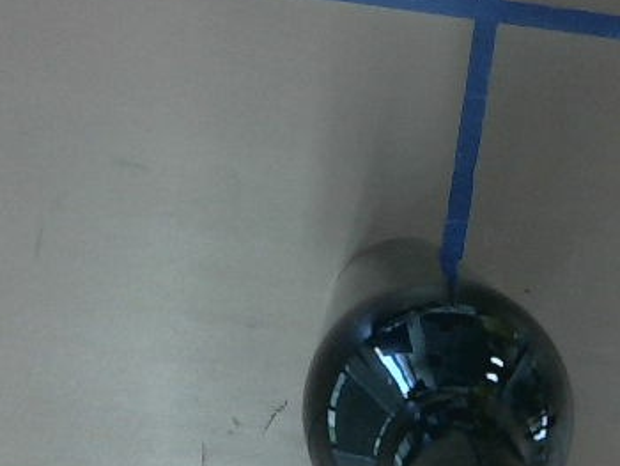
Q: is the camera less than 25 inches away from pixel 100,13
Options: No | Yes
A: Yes
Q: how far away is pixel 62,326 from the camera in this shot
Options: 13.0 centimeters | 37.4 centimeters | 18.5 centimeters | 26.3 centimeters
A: 37.4 centimeters
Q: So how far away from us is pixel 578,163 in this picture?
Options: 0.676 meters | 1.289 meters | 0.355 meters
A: 0.355 meters
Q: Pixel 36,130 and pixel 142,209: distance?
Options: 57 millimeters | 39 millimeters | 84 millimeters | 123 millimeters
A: 57 millimeters
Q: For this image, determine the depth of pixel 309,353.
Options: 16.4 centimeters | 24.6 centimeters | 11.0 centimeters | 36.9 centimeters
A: 36.9 centimeters
